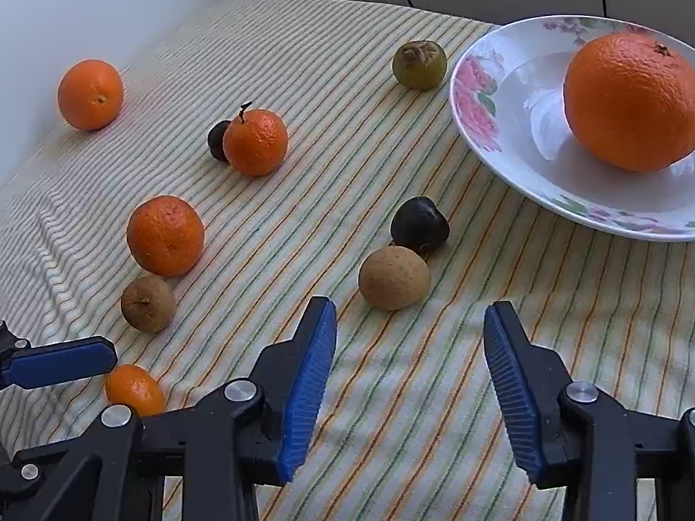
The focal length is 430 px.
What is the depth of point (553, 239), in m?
0.180
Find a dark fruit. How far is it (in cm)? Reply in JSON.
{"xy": [419, 224], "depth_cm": 17.6}
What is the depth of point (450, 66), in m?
0.274
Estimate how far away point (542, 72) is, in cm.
23.8
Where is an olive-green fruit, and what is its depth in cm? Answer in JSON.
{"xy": [419, 64], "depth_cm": 24.3}
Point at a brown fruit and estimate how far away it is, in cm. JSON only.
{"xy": [148, 304], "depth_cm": 15.5}
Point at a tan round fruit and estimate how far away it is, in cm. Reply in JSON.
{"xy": [393, 278], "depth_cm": 15.6}
